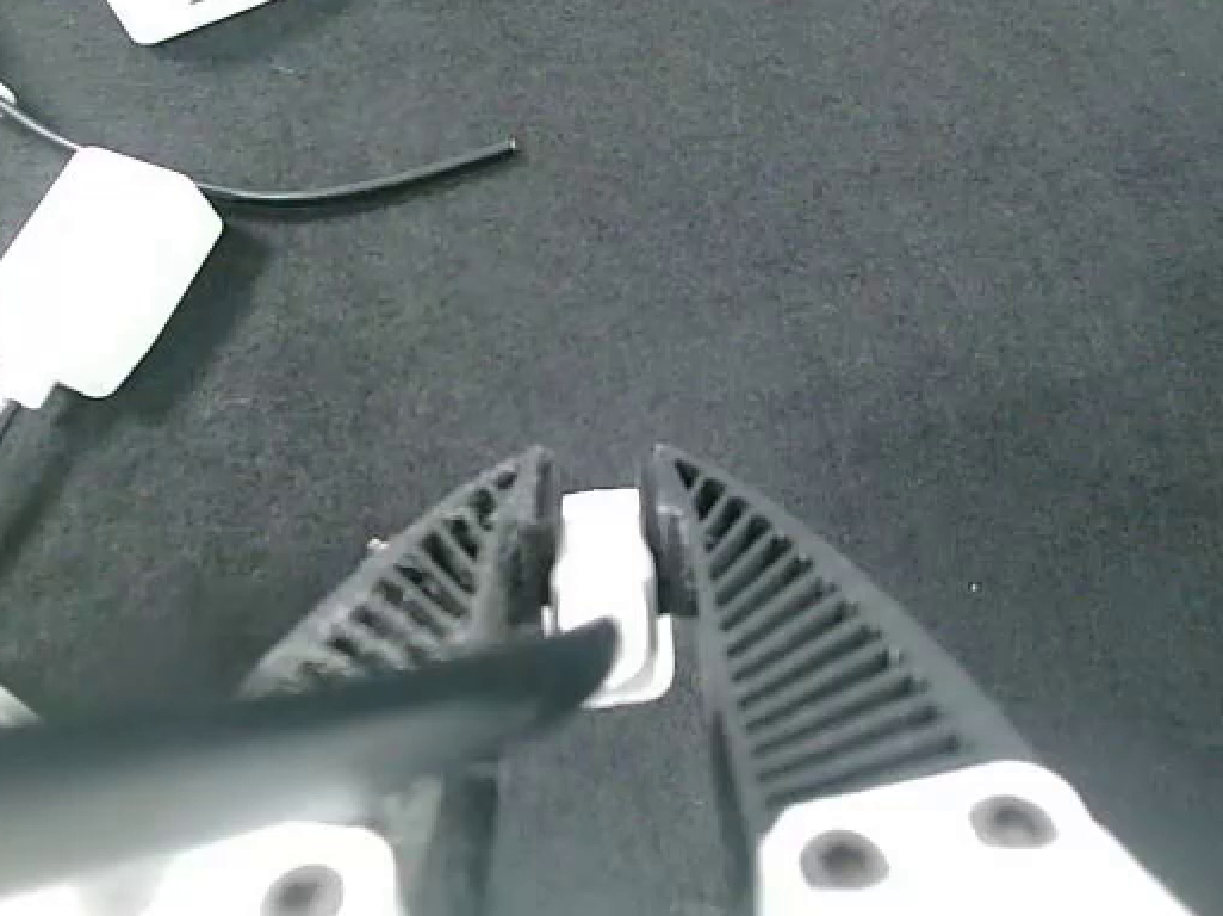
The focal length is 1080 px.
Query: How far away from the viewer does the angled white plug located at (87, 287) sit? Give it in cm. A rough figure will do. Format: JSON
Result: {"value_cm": 22}
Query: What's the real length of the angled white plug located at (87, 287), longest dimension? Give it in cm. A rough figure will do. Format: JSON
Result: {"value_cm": 6}
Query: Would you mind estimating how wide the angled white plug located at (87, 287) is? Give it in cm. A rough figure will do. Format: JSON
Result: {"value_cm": 3}
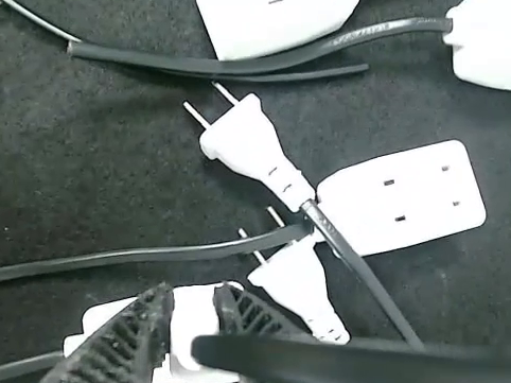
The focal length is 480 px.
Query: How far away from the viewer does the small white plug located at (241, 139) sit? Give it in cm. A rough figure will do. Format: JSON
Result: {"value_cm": 15}
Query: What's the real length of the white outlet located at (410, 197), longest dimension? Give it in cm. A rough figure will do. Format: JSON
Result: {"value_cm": 5}
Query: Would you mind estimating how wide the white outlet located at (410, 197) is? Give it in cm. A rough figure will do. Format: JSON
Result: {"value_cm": 3}
